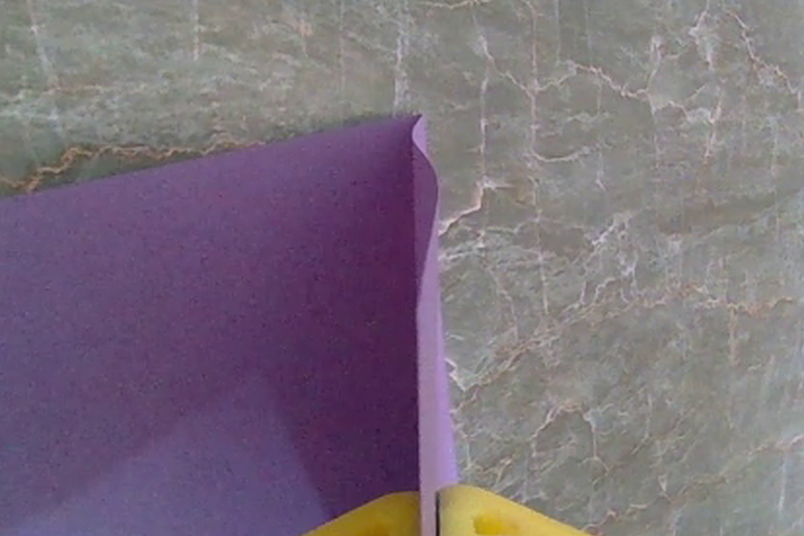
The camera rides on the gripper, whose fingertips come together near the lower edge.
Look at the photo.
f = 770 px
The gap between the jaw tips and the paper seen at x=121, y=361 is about 2.0 in.
